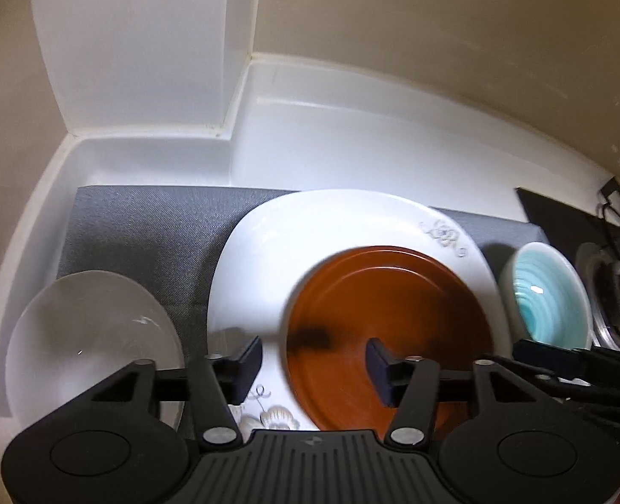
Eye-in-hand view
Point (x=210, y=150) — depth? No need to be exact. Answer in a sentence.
Measured from the camera, point (x=210, y=150) is 10in away.
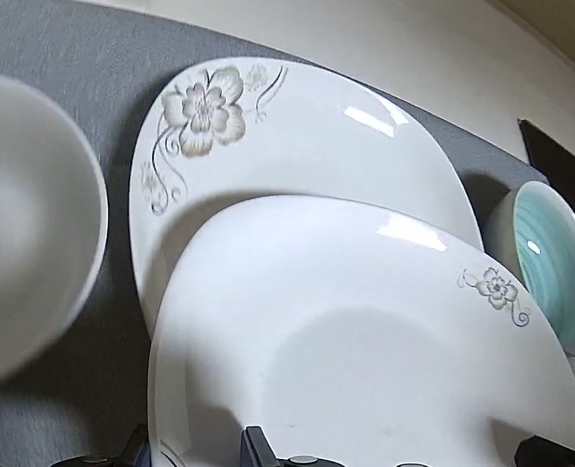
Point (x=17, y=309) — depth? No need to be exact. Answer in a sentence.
Measured from the camera, point (x=17, y=309) is 6in away.
